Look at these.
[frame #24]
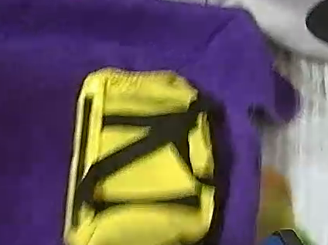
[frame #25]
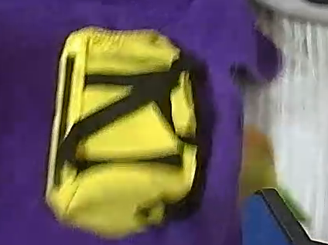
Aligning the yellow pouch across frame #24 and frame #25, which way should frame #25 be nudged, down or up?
down

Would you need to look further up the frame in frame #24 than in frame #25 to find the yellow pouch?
no

